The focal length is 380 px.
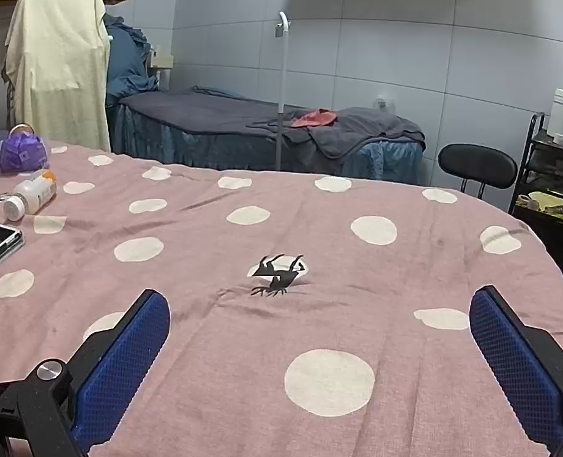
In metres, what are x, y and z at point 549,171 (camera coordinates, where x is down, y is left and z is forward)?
(-0.133, -0.701, 0.798)

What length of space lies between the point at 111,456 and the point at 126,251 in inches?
12.62

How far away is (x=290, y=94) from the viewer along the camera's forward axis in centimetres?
200.7

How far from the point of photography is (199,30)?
251.9cm

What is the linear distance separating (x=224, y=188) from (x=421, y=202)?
14.47 inches

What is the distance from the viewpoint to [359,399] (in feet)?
0.819

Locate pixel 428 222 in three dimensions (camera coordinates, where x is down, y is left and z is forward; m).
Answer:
(-0.006, -0.225, 0.551)

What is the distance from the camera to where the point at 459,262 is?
1.562 feet

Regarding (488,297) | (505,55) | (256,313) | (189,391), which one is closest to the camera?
(488,297)

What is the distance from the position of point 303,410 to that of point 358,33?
1.759 m

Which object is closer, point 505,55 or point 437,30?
point 505,55

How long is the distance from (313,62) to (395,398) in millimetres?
1886

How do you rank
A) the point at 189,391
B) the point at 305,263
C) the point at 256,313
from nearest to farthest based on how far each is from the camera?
the point at 189,391, the point at 256,313, the point at 305,263

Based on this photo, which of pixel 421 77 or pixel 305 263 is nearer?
pixel 305 263

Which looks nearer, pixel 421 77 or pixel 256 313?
pixel 256 313

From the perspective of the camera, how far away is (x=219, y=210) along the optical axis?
0.618 metres

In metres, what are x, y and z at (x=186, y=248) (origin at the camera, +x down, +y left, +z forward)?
(0.028, 0.127, 0.494)

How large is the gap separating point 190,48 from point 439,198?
262.3 cm

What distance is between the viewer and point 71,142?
1395mm

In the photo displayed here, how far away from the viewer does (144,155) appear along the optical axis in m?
1.804

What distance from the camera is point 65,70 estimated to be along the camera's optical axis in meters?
1.281

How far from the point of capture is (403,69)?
59.05 inches

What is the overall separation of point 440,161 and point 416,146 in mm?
113
